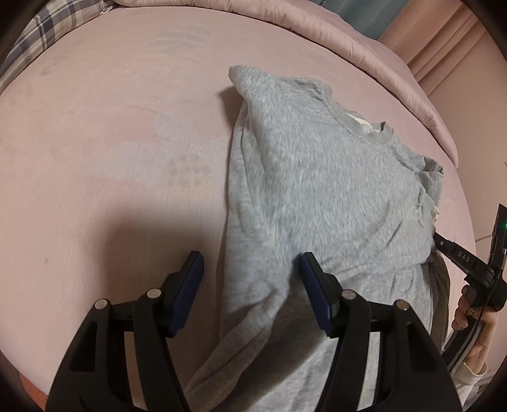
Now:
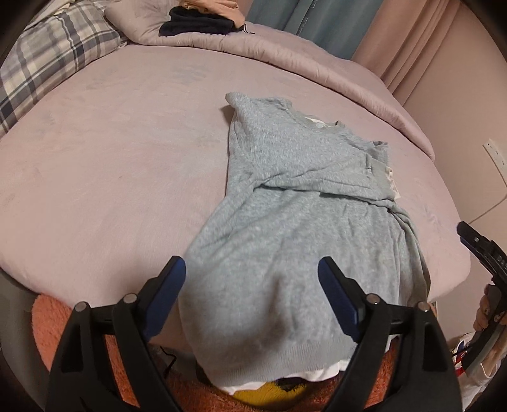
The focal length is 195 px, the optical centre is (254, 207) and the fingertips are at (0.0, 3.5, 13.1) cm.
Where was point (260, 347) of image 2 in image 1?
out of view
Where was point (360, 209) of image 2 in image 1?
[407, 277]
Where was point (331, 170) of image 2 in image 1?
[391, 229]
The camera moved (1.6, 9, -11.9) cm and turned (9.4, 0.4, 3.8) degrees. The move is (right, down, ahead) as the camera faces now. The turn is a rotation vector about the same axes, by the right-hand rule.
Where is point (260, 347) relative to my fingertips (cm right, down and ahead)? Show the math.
In image 1: out of view, so can't triangulate
Depth ≈ 13.3 cm
Right of the camera ≈ 0.5 cm
Down from the camera ≈ 11.8 cm
From the fingertips = (right, down, depth) - fingertips = (0.5, 11.8, 13.3) - (0.0, 3.5, 13.1) = (0.5, 8.3, 0.2) cm
Would the fingertips close on that exact spot? no
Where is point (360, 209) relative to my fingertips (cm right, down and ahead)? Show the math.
In image 1: (407, 277)
Lens distortion: too large to triangulate
Depth ≈ 26.3 cm
Right of the camera ≈ 16.0 cm
Down from the camera ≈ 0.3 cm
From the fingertips = (right, down, depth) - fingertips = (16.0, 0.3, 26.3) - (0.0, 3.5, 13.1) = (16.0, -3.2, 13.2) cm
Would the fingertips close on that exact spot? no
